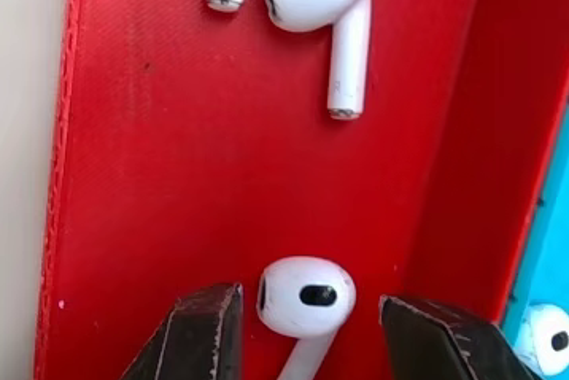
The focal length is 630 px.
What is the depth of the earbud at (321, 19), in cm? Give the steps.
Physical span ≈ 1.6 cm
Opposite edges: (272, 19), (369, 19)
Span in the image = 369 − 272 = 97 px
Distance = focal length × physical span ÷ span in the image = 630 × 1.6 ÷ 97 = 10.4 cm
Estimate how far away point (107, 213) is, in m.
0.108
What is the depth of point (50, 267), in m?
0.107
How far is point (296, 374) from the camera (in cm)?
12.2
